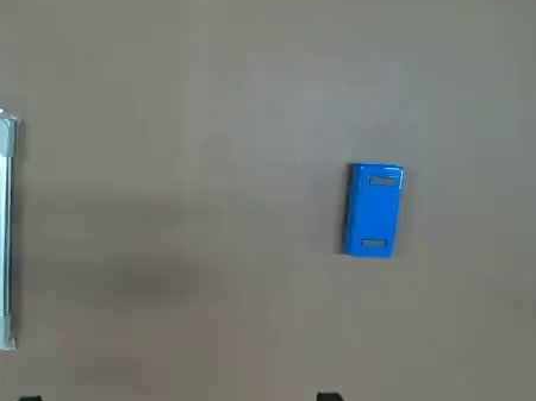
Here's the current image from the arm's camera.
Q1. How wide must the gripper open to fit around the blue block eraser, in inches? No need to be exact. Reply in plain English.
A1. Just about 2 inches.

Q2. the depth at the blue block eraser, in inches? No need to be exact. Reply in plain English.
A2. 21 inches from the camera.

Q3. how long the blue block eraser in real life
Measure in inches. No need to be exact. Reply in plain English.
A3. 4 inches.

